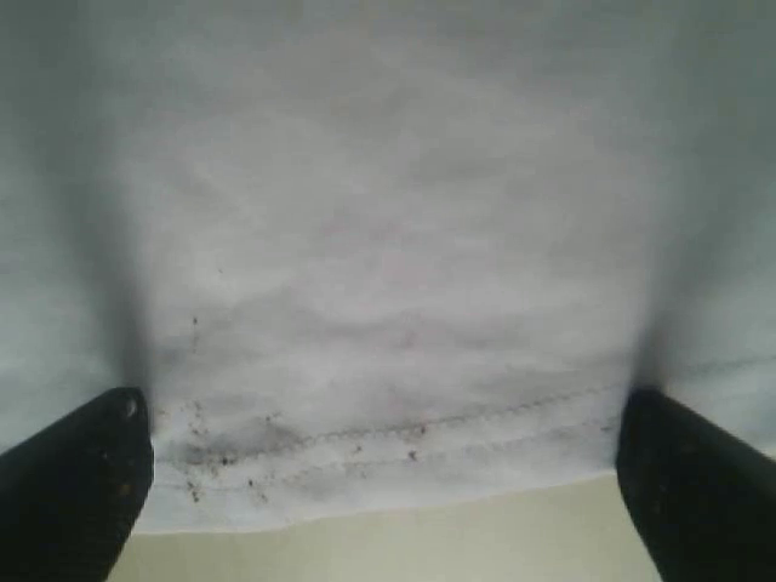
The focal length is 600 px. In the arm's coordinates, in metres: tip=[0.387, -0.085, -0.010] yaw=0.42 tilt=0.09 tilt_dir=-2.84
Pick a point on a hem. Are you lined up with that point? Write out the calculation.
Hem: pixel (365, 450)
Going straight down, the gripper lands at: (385, 416)
Gap right in the picture ≈ -0.004 m
Gap up in the picture ≈ -0.008 m
Picture right, in the arm's axes = (cos(yaw), sin(yaw)) = (cos(0.42), sin(0.42)) = (0.913, 0.408)
Picture up, in the arm's axes = (-sin(yaw), cos(yaw)) = (-0.408, 0.913)
Move = gap right · picture right + gap up · picture up = -0.004 · (0.913, 0.408) + (-0.008) · (-0.408, 0.913) = (0.000, -0.009) m
Goal = tip + move = (0.387, -0.085) + (0.000, -0.009) = (0.387, -0.094) m
Distance to move = √(0.000² + (-0.009)²) = 0.009 m
Lined up (within 0.02 m)? 0.009 < 0.02, so yes
